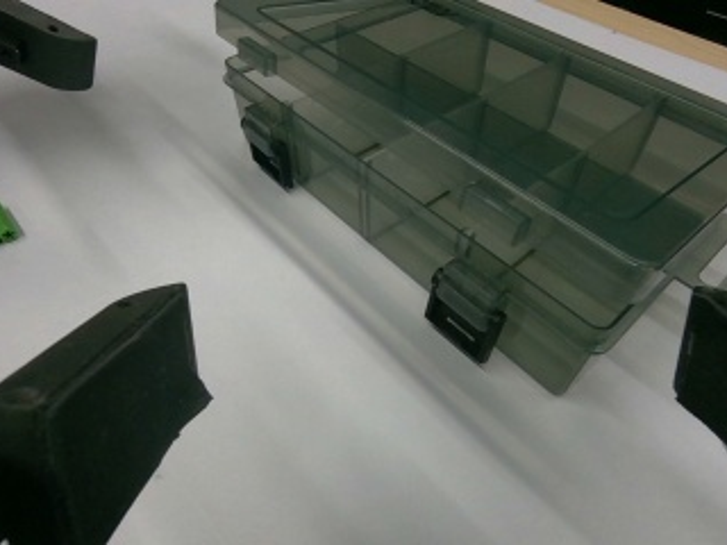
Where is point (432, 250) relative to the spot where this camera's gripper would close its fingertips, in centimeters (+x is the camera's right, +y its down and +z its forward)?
(0.8, -1.4, 5.5)

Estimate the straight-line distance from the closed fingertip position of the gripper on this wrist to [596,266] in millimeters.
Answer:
43

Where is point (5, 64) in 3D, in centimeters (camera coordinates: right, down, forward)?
(-12.3, -7.2, 17.6)

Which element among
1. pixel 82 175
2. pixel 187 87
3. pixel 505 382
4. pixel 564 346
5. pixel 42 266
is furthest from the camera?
pixel 187 87

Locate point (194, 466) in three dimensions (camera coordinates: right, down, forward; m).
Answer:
(-0.049, 0.057, 0.147)

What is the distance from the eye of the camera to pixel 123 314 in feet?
0.251

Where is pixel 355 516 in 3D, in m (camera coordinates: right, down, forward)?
(-0.002, 0.068, 0.137)

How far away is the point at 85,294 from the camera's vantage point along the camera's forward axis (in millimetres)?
190

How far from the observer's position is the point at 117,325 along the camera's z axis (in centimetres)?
7.3

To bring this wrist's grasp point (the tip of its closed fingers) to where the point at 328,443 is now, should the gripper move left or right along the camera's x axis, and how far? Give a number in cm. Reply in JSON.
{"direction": "left", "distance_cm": 2.6}

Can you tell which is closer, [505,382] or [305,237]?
[505,382]

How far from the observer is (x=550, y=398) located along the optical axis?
0.159 meters

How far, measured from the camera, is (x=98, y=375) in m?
0.064

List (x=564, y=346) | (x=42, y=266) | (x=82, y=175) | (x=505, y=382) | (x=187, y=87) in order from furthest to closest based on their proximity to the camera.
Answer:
(x=187, y=87) > (x=82, y=175) > (x=42, y=266) > (x=505, y=382) > (x=564, y=346)

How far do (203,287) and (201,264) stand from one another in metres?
0.012

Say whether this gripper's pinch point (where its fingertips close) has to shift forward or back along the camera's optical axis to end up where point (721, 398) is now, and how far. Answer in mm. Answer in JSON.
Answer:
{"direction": "back", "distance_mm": 35}

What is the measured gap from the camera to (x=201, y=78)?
0.296 metres

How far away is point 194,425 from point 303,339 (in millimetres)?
44

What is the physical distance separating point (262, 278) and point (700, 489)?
0.162 m

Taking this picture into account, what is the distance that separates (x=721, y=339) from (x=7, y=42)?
0.218 metres

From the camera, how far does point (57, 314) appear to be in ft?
0.602

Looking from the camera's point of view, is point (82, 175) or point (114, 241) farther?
point (82, 175)

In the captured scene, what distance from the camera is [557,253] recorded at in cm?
12.5

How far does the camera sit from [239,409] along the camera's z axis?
15.9cm

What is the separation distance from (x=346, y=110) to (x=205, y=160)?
0.104m

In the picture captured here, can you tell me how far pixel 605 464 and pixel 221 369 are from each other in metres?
0.126

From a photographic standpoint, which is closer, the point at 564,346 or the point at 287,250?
the point at 564,346
